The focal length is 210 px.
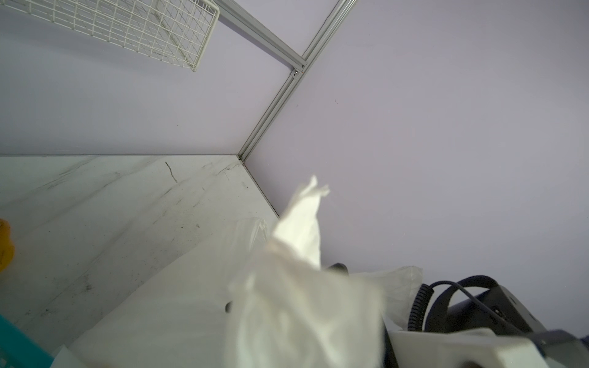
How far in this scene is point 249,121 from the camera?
2.439 feet

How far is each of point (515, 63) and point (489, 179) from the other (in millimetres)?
234

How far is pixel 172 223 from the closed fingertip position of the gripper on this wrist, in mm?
461

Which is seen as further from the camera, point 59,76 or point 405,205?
point 405,205

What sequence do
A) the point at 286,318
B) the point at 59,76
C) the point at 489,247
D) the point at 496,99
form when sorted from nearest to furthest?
1. the point at 286,318
2. the point at 59,76
3. the point at 496,99
4. the point at 489,247

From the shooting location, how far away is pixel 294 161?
74.1 centimetres

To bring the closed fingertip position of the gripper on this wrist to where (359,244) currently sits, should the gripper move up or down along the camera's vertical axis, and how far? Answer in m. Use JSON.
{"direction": "down", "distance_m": 0.137}

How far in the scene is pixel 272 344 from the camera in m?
0.06

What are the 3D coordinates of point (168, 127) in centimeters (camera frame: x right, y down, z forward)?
(-32.0, -13.3, 54.9)

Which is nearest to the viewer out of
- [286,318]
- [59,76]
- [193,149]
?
[286,318]

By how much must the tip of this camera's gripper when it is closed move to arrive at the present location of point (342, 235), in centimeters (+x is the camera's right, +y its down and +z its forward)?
(17.5, 11.5, 58.4)

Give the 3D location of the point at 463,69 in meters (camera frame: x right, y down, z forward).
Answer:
(0.407, -0.245, 0.483)

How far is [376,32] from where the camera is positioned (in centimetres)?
56.8

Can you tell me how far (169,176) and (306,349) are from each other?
1.915ft

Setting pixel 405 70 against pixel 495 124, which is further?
pixel 405 70

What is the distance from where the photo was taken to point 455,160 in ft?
1.67

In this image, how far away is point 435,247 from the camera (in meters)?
0.55

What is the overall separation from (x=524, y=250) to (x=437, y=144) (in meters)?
0.28

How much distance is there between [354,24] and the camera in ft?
1.95

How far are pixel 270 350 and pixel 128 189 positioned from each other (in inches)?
20.62

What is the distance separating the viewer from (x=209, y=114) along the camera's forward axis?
1.978 ft

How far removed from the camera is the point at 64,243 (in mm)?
334

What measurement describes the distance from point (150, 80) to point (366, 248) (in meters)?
0.69

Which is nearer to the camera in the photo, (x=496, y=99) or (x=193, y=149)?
(x=496, y=99)

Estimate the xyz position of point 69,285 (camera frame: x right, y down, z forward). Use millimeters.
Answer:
(-328, 145, 308)

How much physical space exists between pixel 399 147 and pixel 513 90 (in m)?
0.24

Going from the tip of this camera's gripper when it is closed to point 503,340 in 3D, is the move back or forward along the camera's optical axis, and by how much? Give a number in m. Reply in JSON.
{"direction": "back", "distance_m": 0.018}
